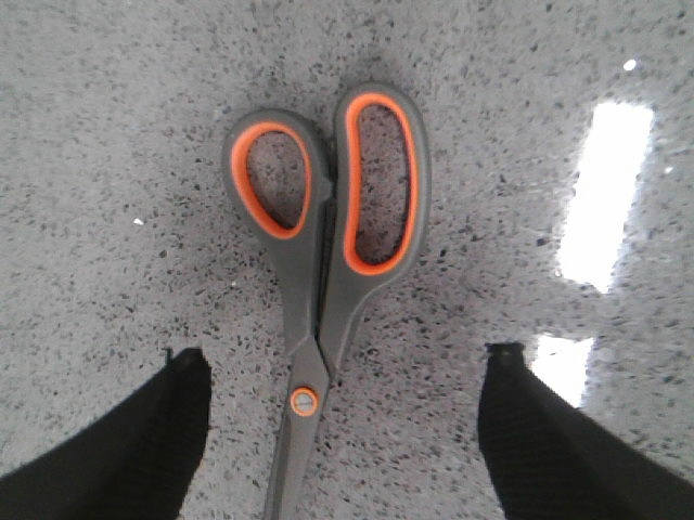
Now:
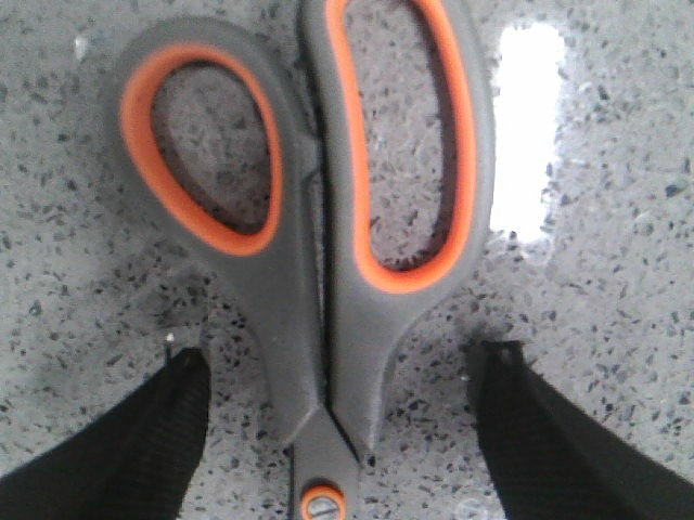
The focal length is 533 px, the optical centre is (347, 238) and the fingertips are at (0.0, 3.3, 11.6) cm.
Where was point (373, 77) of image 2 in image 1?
[371, 151]
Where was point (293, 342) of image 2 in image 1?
[301, 295]
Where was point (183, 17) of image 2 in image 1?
[273, 106]
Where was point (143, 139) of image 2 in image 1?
[240, 167]
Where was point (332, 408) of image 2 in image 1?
[318, 340]
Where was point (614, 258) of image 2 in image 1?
[501, 278]
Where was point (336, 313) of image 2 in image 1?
[328, 282]
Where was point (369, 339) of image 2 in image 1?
[344, 300]
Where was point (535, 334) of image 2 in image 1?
[449, 318]
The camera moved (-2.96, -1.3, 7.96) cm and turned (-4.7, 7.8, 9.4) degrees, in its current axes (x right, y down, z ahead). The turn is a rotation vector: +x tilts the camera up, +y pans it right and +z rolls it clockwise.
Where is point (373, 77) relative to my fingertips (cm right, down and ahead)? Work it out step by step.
Same point in image 1: (371, 151)
Lens distortion: small
Corrected for the turn = (371, 151) rotated by (4.7, -7.8, -9.4) degrees = (280, 108)
Disparity in x = 280 - 373 = -93 px
Pixels from centre = 280 - 347 = -67 px
Depth = (focal length * move right - pixels from centre * move ahead) / disparity = (533 * (-2.96) - (-67) * 7.96) / (-93) = (-1577.68 - (-533.32)) / (-93) = -1044.36 / (-93) = 11.2 cm
Right of the camera = (x - centre x) * depth / focal length = (373 - 347) * 11.2 / 533 = 0.5 cm
Down from the camera = (y - centre y) * depth / focal length = (77 - 238) * 11.2 / 533 = -3.4 cm
Offset = (right, down, depth) - fingertips = (0.5, -3.4, 11.2) - (0.0, 3.3, 11.6) = (0.5, -6.7, -0.4) cm
Between the fingers? no
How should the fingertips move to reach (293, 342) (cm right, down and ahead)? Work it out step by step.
Same point in image 1: (301, 295)
Lens distortion: small
Corrected for the turn = (301, 295) rotated by (4.7, -7.8, -9.4) degrees = (234, 265)
Disparity in y = 265 - 342 = -77 px
Pixels from centre = 265 - 238 = 27 px
Depth = (focal length * move down - pixels from centre * move ahead) / disparity = (533 * (-1.3) - 27 * 7.96) / (-77) = (-692.9 - 214.92) / (-77) = -907.82 / (-77) = 11.8 cm
Right of the camera = (x - centre x) * depth / focal length = (293 - 347) * 11.8 / 533 = -1.2 cm
Down from the camera = (y - centre y) * depth / focal length = (342 - 238) * 11.8 / 533 = 2.3 cm
Offset = (right, down, depth) - fingertips = (-1.2, 2.3, 11.8) - (0.0, 3.3, 11.6) = (-1.2, -1.0, 0.2) cm
Between the fingers? maybe
